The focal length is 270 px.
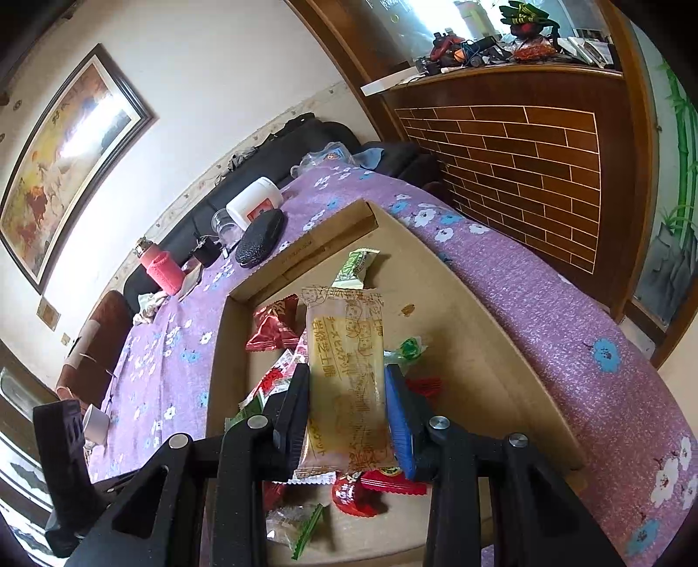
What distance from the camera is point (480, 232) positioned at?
202 mm

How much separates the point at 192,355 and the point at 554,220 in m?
0.979

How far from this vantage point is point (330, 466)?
0.325ft

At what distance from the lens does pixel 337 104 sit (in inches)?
56.46

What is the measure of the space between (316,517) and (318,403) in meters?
0.085

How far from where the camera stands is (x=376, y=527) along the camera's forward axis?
0.108m

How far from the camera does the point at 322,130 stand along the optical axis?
1337mm

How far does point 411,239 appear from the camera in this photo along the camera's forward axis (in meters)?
0.206

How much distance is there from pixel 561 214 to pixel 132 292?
2333 mm

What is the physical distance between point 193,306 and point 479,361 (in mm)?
501

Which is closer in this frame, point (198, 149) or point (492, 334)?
point (492, 334)

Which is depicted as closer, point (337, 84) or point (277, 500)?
point (277, 500)

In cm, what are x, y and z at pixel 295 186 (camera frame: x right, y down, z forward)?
(-12.1, -28.1, 60.9)

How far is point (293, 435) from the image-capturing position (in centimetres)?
8.0

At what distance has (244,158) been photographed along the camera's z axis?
142.2 centimetres

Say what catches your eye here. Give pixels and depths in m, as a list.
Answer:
- box (480, 349): 0.150 m
- brick-patterned wooden counter (524, 153): 0.556 m
- long yellow biscuit packet (345, 340): 0.121 m

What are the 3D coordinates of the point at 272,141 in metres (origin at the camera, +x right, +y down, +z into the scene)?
(-0.445, -0.979, 1.388)

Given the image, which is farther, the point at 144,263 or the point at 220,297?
the point at 144,263
